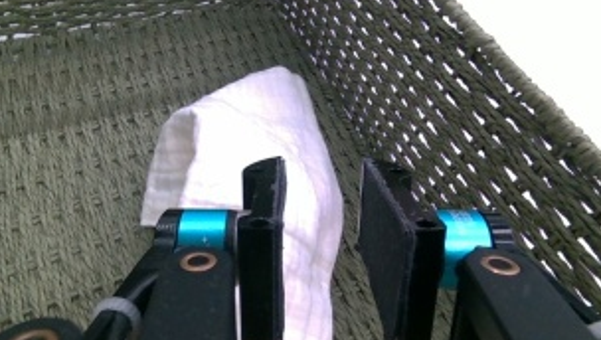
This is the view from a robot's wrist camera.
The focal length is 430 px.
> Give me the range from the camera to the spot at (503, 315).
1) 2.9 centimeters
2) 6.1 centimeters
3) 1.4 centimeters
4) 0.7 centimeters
2
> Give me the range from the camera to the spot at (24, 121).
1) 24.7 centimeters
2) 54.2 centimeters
1
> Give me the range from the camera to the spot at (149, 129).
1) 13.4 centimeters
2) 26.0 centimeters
2
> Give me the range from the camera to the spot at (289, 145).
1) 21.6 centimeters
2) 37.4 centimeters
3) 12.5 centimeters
1
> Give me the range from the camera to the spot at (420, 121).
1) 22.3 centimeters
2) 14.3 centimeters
1
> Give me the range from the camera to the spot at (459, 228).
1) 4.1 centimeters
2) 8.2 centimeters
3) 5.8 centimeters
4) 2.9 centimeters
2
